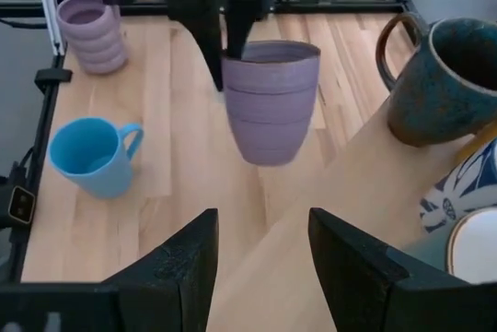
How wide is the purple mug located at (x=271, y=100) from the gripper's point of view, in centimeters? That'd be about 7.7 cm.
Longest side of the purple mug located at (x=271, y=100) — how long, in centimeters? around 11.3 cm
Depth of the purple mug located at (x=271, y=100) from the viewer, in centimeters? Depth: 24.2 cm.
